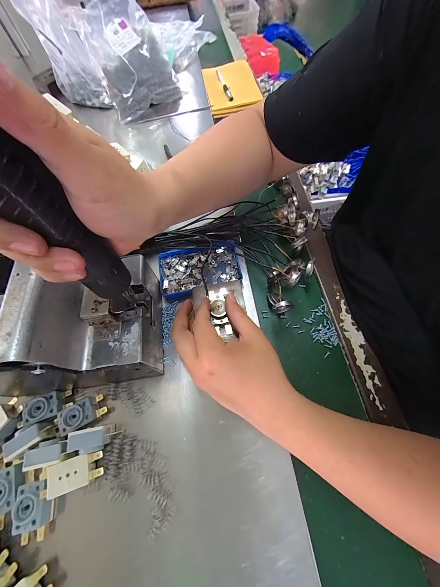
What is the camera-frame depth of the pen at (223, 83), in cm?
56.9
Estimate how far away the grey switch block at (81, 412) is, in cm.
25.1
